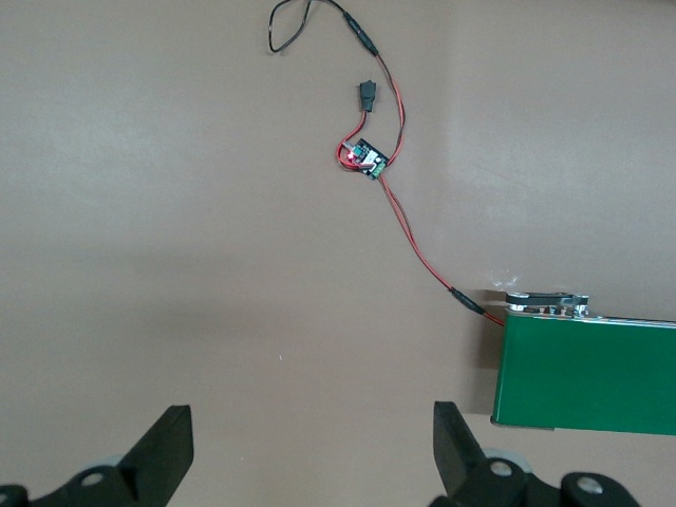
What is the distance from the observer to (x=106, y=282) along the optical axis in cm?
58.0

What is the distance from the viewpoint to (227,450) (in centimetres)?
61.5

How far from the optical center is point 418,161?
1.847 feet

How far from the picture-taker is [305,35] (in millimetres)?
539

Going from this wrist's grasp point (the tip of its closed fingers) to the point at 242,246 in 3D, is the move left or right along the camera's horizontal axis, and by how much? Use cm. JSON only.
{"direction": "left", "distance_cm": 12.9}

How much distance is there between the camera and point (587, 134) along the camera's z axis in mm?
560

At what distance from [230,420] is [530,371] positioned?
0.431 meters

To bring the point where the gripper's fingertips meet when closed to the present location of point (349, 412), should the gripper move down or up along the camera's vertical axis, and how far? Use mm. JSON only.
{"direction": "down", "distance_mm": 168}

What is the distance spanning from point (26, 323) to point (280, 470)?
429 millimetres

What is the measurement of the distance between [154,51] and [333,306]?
16.60 inches

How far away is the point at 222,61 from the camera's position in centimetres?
54.3

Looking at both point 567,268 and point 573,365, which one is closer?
point 573,365

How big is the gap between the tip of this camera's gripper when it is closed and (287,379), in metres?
0.458

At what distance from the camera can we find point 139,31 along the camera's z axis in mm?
537

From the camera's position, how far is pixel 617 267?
0.584 metres

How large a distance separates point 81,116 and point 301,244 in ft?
1.129

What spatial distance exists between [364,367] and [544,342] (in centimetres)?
24.5

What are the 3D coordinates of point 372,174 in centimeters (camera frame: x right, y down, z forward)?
(4.2, -11.3, 55.5)

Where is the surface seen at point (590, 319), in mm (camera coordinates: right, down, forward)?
(325, 80, 528)

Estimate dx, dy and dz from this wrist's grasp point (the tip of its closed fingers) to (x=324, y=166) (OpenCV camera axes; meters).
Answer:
(-0.012, -0.188, 0.398)

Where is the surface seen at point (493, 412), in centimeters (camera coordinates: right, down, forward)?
(20.6, 20.9, 55.1)

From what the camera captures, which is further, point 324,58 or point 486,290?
point 486,290

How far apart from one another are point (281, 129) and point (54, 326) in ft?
1.423

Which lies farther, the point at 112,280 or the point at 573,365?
the point at 112,280

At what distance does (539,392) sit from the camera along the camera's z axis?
1.756ft
